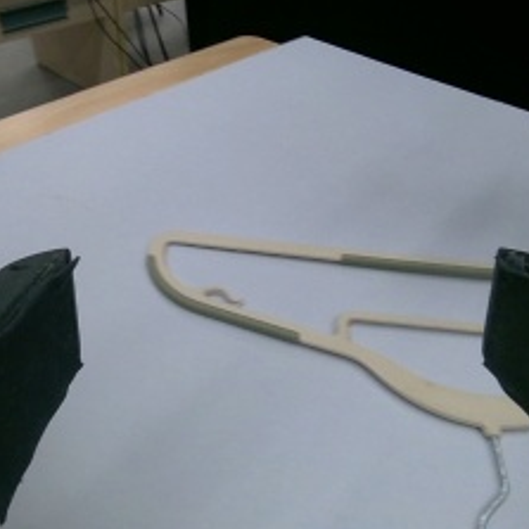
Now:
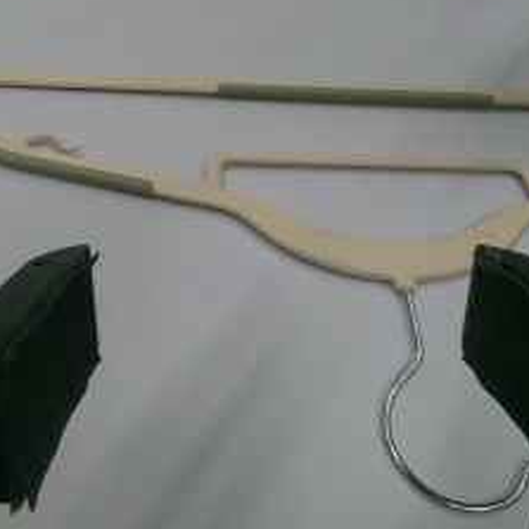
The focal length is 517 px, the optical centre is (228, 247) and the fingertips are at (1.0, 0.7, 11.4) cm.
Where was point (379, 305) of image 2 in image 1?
[470, 447]
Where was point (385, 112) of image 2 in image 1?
[474, 285]
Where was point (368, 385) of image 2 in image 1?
[462, 509]
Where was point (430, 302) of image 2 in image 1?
[513, 448]
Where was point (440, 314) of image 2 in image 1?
[521, 458]
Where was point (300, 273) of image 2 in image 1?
[408, 416]
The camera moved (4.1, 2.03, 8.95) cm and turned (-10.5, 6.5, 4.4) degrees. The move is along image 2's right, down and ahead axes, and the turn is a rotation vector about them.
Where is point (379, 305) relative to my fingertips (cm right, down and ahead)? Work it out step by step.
Same point in image 1: (470, 447)
Lens distortion: small, but the point shifts too little to triangulate reliably
Depth ≈ 19.6 cm
Right of the camera = (x - centre x) · depth / focal length = (379 - 228) · 19.6 / 517 = 5.7 cm
Down from the camera = (y - centre y) · depth / focal length = (305 - 247) · 19.6 / 517 = 2.2 cm
From the fingertips = (right, down, depth) - fingertips = (5.7, 2.2, 19.6) - (1.0, 0.7, 11.4) = (4.7, 1.5, 8.2) cm
Between the fingers? no
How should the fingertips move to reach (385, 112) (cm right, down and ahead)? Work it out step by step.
Same point in image 1: (474, 285)
Lens distortion: small
With the camera's turn undone = (474, 285) rotated by (10.5, -6.5, -4.4) degrees = (405, 174)
Parallax in y = 174 - 112 = 62 px
Pixels from centre = 174 - 247 = -73 px
Depth = (focal length · move down - pixels from centre · move ahead) / parallax = (517 · 2.03 - (-73) · 8.95) / 62 = (1049.51 - (-653.35)) / 62 = 1702.86 / 62 = 27.5 cm
Right of the camera = (x - centre x) · depth / focal length = (385 - 228) · 27.5 / 517 = 8.4 cm
Down from the camera = (y - centre y) · depth / focal length = (112 - 247) · 27.5 / 517 = -7.2 cm
From the fingertips = (right, down, depth) - fingertips = (8.4, -7.2, 27.5) - (1.0, 0.7, 11.4) = (7.4, -7.9, 16.1) cm
Between the fingers? no
